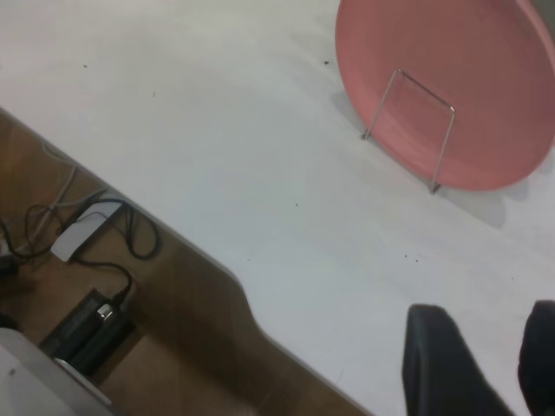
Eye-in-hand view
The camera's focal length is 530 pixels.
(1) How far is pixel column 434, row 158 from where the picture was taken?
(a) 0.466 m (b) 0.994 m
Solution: a
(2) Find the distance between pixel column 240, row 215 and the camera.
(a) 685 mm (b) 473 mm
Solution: b
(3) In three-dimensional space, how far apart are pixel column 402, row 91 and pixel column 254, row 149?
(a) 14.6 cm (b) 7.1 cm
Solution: a
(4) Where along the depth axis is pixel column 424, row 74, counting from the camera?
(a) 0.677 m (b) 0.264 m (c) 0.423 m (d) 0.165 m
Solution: c
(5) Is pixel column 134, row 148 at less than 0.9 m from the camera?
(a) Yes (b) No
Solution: a
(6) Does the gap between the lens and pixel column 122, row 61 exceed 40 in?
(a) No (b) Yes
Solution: a
